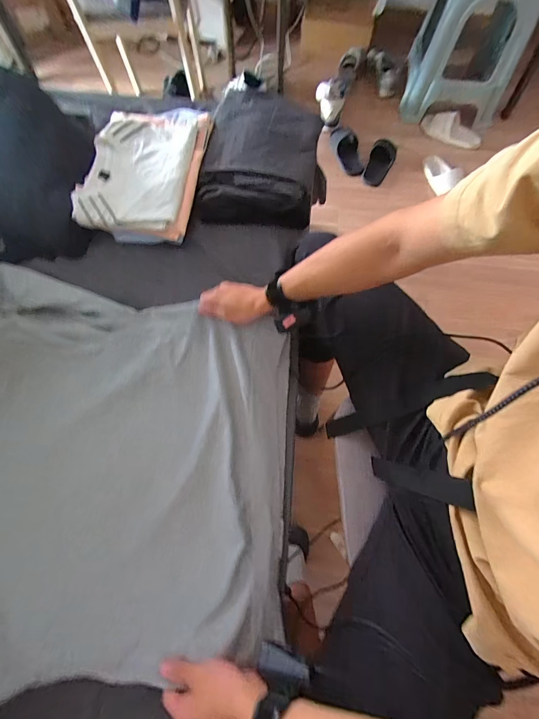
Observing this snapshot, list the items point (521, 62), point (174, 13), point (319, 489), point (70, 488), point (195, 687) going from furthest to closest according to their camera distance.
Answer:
point (521, 62) → point (174, 13) → point (319, 489) → point (70, 488) → point (195, 687)

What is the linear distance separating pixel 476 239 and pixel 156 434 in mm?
552

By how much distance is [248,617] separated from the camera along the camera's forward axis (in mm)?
465

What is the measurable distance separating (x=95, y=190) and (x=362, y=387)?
0.713 meters

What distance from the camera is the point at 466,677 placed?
1.210 feet

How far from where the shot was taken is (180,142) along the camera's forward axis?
2.494ft

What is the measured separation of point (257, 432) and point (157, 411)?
0.192 m

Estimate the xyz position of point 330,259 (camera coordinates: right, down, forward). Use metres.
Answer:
(0.086, -0.140, 0.450)

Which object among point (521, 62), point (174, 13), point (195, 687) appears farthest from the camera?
point (521, 62)

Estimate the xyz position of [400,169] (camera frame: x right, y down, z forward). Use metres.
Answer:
(0.552, -0.802, 1.356)

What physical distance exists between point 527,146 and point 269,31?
1905mm

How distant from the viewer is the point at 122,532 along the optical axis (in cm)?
53.6

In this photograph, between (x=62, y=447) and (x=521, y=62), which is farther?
(x=521, y=62)

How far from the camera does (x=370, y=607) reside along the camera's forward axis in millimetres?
438

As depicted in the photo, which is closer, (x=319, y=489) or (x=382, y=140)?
(x=319, y=489)

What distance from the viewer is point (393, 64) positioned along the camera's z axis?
140.8 cm

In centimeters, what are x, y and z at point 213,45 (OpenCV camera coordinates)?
(-30.0, -167.0, 170.9)

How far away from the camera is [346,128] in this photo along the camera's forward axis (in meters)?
1.371

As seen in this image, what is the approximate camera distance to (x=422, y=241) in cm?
35.5

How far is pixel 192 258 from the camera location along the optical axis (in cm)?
71.6

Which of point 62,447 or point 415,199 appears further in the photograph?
point 415,199

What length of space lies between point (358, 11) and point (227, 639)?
2396 millimetres

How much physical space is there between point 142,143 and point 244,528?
85.2 cm
